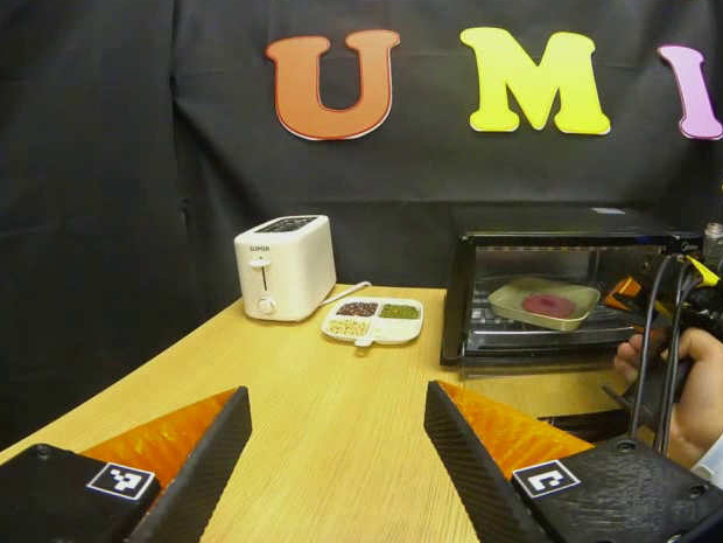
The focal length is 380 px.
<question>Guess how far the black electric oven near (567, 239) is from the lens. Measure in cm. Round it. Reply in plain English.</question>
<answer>The black electric oven near (567, 239) has a depth from the camera of 36 centimetres.</answer>
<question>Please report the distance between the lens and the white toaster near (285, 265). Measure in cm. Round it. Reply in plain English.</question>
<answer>In this image, the depth of the white toaster near (285, 265) is roughly 55 centimetres.</answer>
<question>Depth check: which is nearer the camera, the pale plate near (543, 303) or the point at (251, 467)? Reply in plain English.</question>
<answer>Looking at the pale plate near (543, 303) and the point at (251, 467), the camera sits closer to the point at (251, 467).</answer>
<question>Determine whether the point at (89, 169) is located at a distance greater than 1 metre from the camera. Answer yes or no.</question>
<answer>No.</answer>
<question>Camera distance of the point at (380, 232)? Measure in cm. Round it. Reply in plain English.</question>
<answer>The z-distance from the camera to the point at (380, 232) is 78 centimetres.</answer>
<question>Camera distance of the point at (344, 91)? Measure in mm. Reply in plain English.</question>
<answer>In camera coordinates, the point at (344, 91) has a depth of 722 millimetres.</answer>
